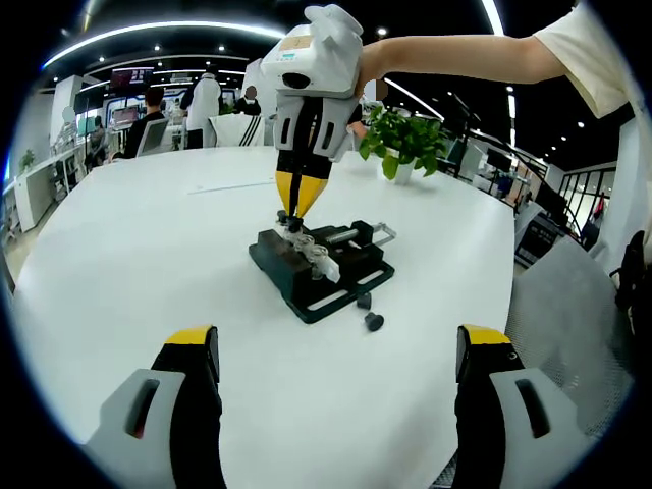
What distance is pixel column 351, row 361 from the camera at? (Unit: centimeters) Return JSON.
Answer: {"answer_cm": 16.3}
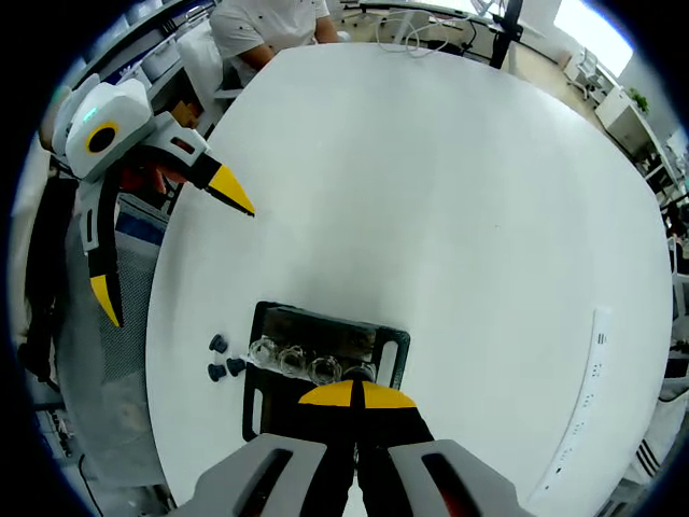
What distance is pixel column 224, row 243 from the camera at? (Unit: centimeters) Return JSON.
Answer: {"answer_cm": 20.8}
